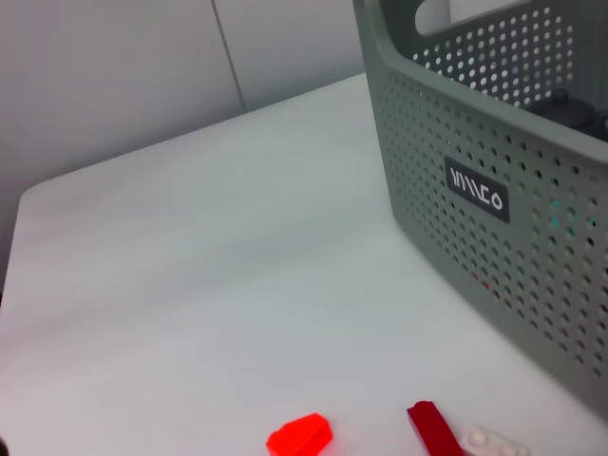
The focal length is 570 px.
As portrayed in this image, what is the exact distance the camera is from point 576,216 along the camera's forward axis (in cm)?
24.7

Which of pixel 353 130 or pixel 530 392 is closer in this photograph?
pixel 530 392

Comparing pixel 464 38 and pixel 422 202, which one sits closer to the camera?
pixel 422 202

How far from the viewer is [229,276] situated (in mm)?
474

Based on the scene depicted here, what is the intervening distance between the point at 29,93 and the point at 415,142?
0.519 metres

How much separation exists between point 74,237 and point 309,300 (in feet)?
0.955

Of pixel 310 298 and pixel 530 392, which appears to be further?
pixel 310 298

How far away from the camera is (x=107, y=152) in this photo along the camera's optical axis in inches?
29.52

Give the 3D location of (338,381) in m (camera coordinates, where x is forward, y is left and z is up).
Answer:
(0.359, -0.018, -0.094)

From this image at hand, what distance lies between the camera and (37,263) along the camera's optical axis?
56.2cm

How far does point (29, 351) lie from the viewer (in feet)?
1.487

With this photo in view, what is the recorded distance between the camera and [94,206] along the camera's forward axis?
0.634 m

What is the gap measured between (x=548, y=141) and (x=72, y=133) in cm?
63.2

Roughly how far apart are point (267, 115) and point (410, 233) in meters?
0.359

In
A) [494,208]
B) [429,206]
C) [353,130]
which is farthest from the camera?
[353,130]

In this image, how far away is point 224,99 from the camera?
0.776 meters

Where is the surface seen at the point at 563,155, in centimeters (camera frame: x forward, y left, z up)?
(23.5, -10.3, 3.0)

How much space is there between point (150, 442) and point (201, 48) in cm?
52.6

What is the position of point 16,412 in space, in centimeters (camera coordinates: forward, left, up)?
(40.0, 20.2, -12.6)

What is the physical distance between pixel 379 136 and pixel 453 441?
0.735ft

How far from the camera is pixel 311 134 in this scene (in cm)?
66.4

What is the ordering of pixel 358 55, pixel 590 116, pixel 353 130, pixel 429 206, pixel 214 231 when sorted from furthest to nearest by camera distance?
pixel 358 55, pixel 353 130, pixel 214 231, pixel 590 116, pixel 429 206

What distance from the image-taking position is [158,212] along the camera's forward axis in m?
0.592
